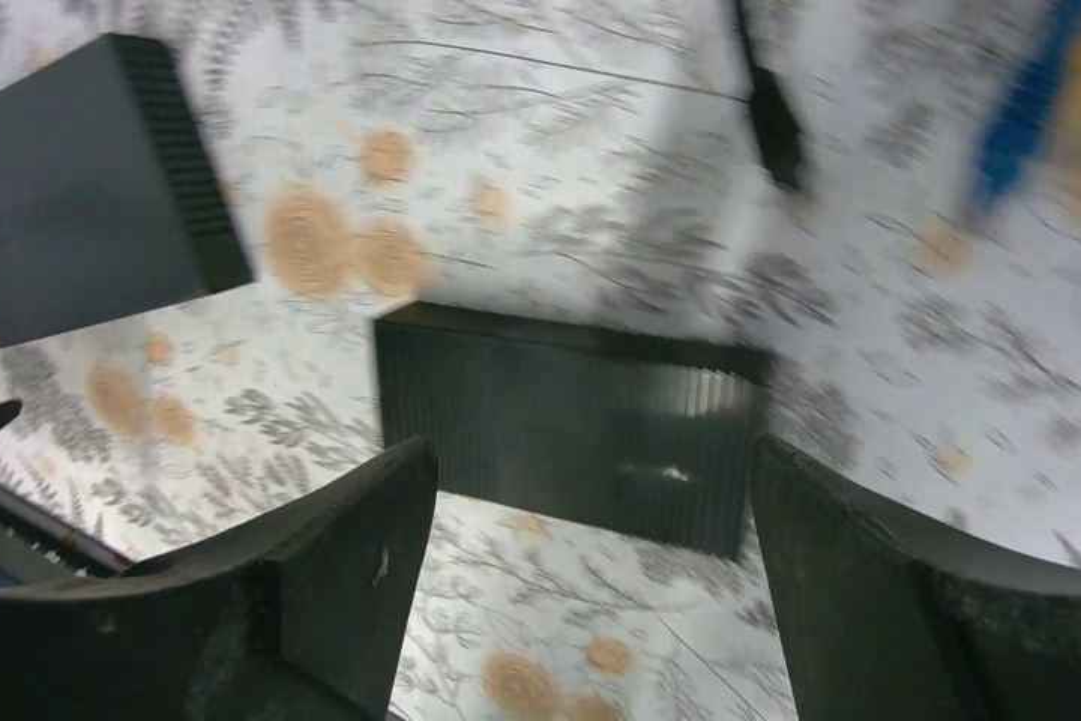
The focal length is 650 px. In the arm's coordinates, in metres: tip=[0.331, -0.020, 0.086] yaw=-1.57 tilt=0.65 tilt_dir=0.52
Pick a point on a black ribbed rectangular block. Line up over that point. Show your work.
Black ribbed rectangular block: pixel (590, 424)
Going straight down, the gripper lands at: (659, 370)
Offset right in the picture ≈ -0.023 m
Offset up in the picture ≈ -0.022 m
Picture right, in the arm's axes = (cos(yaw), sin(yaw)) = (cos(-1.57), sin(-1.57)) = (0.001, -1.000)
Picture up, in the arm's axes = (-sin(yaw), cos(yaw)) = (1.000, 0.001)
Move = offset right * picture right + offset up * picture up = -0.023 * (0.001, -1.000) + (-0.022) * (1.000, 0.001) = (-0.022, 0.023) m
Goal = tip + move = (0.331, -0.020) + (-0.022, 0.023) = (0.309, 0.003) m
Distance to move = sqrt((-0.022)^2 + 0.023^2) = 0.032 m
Lined up before moving (within 0.02 m)? 0.032 >= 0.02, so no
